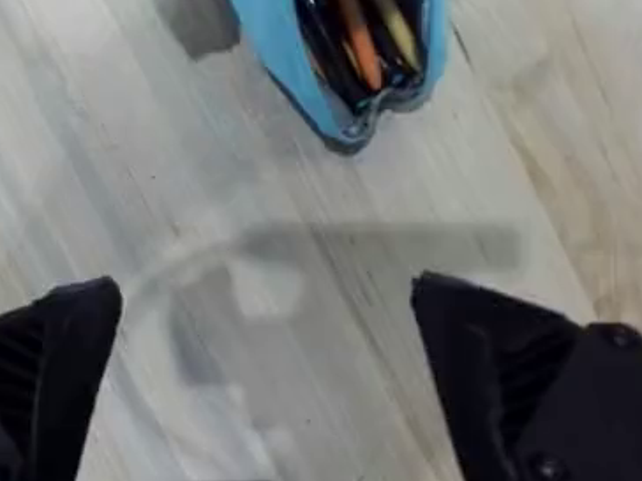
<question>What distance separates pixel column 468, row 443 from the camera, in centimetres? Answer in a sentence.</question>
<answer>The camera is separated from pixel column 468, row 443 by 12.7 centimetres.</answer>
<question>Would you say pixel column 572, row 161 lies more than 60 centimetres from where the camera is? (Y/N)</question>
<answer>N</answer>
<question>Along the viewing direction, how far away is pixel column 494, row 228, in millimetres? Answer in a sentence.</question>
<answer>Measured from the camera, pixel column 494, row 228 is 415 millimetres away.</answer>
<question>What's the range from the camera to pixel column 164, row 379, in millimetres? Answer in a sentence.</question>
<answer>Relative to the camera, pixel column 164, row 379 sits at a depth of 411 millimetres.</answer>
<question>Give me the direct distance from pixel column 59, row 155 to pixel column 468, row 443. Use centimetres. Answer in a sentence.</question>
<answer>Taking depth into account, pixel column 59, row 155 and pixel column 468, row 443 are 34.5 centimetres apart.</answer>
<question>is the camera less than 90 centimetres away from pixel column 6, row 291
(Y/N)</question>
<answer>Y</answer>
